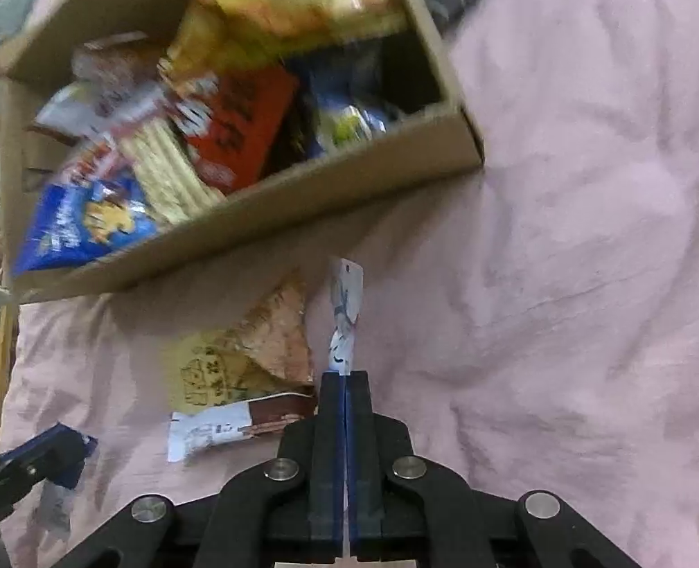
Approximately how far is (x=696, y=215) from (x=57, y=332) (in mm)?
435

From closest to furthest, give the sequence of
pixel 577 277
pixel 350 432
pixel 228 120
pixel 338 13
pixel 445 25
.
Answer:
pixel 350 432 → pixel 338 13 → pixel 577 277 → pixel 228 120 → pixel 445 25

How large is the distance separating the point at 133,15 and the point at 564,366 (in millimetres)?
321

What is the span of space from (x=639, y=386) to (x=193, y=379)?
21.2 centimetres

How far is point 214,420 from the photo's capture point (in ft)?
0.620

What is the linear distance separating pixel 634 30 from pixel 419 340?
19.5cm

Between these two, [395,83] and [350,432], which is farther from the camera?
[395,83]

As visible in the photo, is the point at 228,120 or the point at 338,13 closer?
the point at 338,13

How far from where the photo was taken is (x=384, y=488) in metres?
0.077

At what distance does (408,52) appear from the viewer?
15.7 centimetres

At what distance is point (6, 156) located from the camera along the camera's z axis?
215 millimetres

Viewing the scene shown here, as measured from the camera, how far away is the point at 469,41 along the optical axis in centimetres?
20.3

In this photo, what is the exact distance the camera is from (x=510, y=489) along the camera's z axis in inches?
5.53

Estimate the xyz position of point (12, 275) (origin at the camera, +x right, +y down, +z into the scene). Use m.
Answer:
(-0.217, -0.004, 0.212)

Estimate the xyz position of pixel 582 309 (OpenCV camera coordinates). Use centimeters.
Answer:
(9.0, 1.0, 14.7)

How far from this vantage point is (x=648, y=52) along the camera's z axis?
0.493 ft

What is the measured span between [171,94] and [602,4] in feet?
0.775

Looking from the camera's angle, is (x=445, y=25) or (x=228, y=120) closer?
(x=228, y=120)

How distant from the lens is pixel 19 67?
0.212m

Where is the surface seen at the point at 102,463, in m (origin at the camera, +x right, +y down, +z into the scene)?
(-0.171, 0.126, 0.242)

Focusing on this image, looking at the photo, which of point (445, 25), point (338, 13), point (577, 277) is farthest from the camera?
point (445, 25)

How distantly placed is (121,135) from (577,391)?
26.6cm

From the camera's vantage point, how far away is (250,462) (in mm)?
195
